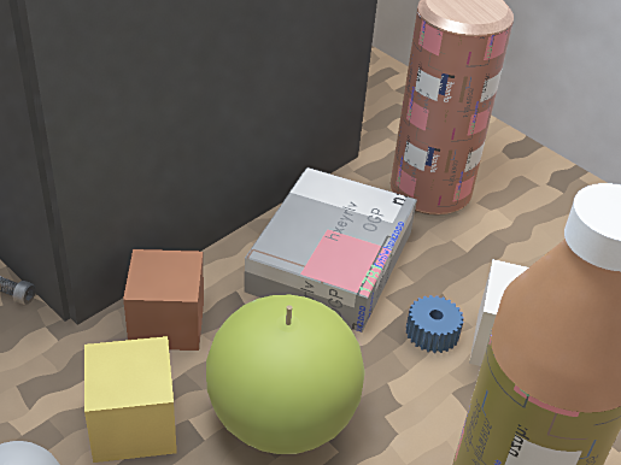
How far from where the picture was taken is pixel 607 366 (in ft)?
1.002

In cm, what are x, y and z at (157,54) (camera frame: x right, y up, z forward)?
(-7.3, 8.5, 41.1)

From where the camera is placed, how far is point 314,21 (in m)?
0.487

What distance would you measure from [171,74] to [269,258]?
115mm

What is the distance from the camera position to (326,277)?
18.44 inches

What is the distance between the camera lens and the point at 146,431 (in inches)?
15.67

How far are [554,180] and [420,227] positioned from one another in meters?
0.110

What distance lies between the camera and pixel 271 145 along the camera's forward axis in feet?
1.697

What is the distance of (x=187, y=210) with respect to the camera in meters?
0.489

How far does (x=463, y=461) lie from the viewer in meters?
0.379

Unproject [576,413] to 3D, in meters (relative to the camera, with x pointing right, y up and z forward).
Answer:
(0.095, -0.065, 0.319)

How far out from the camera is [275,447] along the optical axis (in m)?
0.389

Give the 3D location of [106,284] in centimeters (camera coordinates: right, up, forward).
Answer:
(-11.0, -2.8, 47.0)

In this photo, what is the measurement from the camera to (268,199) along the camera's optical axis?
0.544 meters

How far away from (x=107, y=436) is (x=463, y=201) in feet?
0.889
